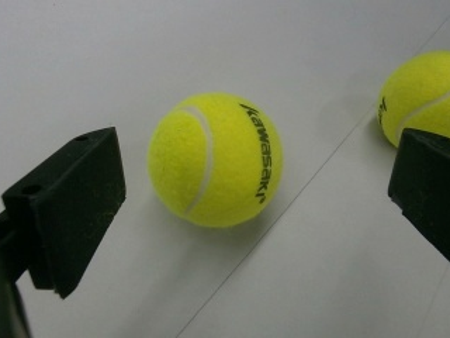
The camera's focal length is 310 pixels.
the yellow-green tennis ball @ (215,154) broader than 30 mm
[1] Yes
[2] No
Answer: 1
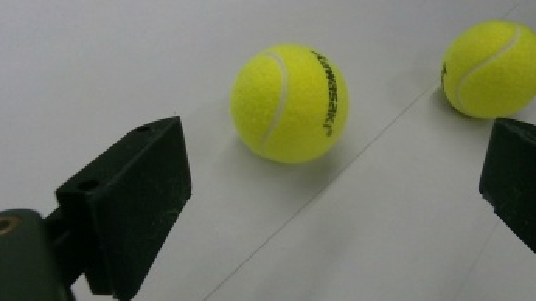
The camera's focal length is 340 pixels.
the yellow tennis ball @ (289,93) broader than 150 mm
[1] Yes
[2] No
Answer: 2
